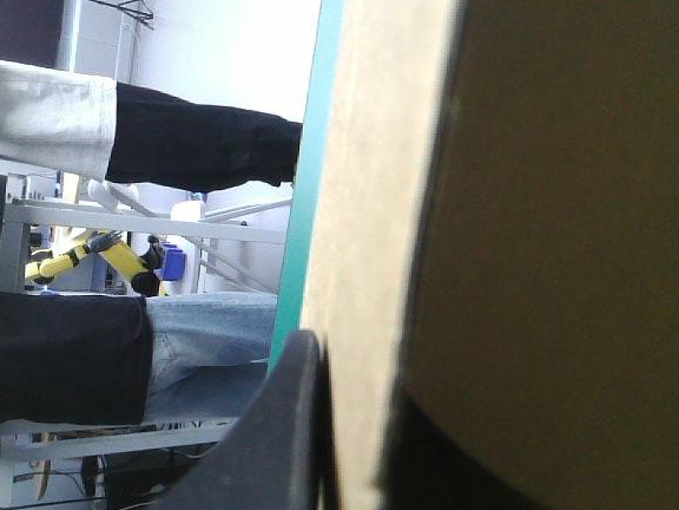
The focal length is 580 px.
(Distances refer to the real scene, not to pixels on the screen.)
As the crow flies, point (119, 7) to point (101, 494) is 324.6 centimetres.
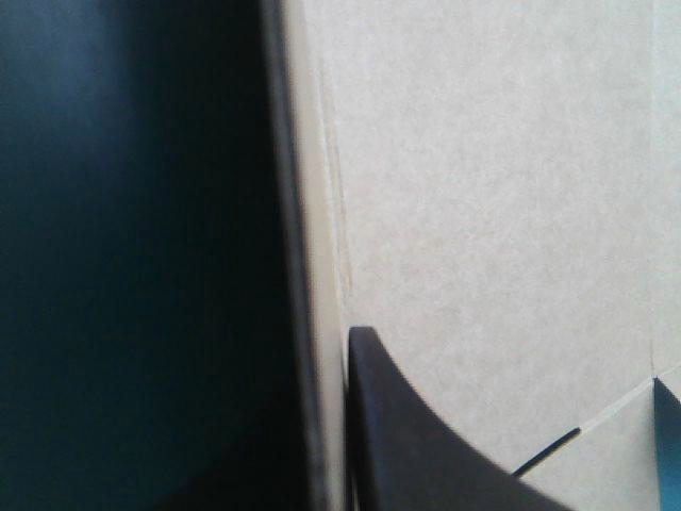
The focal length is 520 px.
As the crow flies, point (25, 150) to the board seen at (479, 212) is 15.9 centimetres.
